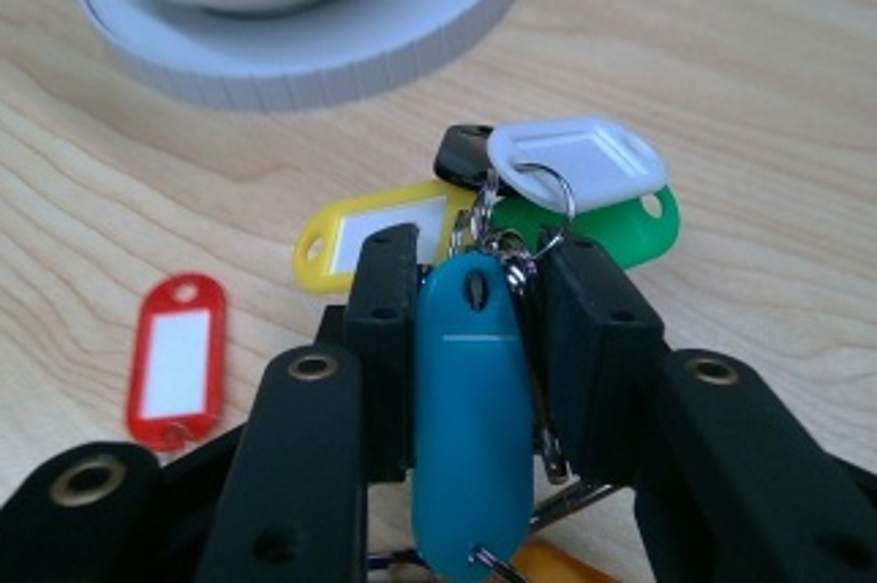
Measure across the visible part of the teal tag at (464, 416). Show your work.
Physical span: about 1.7 cm
Edge pixels: (416, 415), (533, 418)
Apparent span = sqrt((533 - 416)^2 + (418 - 415)^2) = 117 px
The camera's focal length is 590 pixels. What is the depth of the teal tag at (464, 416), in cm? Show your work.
Distance = focal length * physical span / apparent span = 590 * 1.7 / 117 = 8.6 cm
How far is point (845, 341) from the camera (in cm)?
14.1
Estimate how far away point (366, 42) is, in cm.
18.3
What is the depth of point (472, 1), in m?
0.19
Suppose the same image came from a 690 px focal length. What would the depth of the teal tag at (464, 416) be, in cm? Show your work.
Distance = focal length * physical span / apparent span = 690 * 1.7 / 117 = 10.0 cm
